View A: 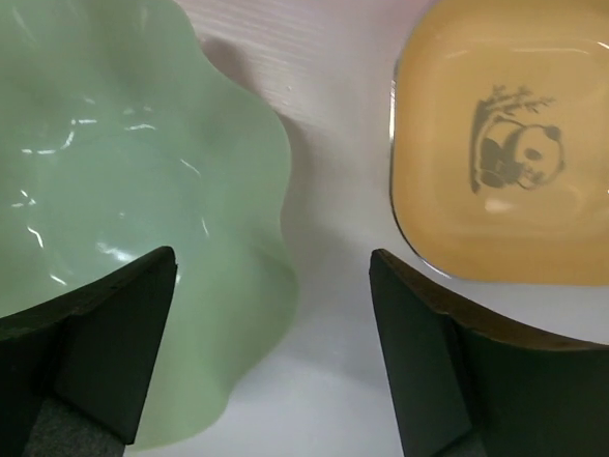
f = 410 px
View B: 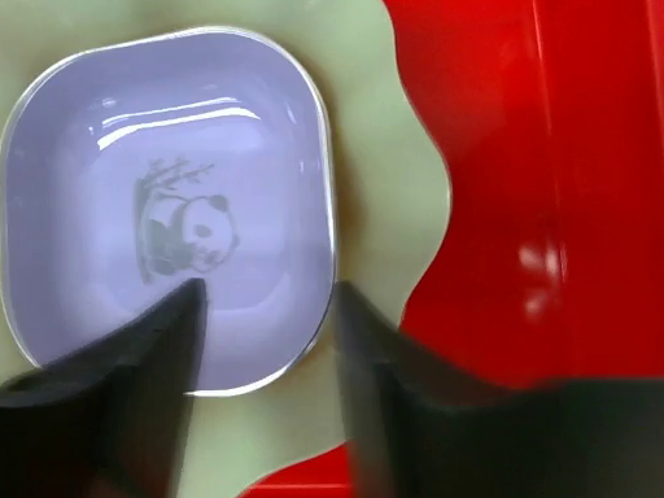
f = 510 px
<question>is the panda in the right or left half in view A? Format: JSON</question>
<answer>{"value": "right"}</answer>
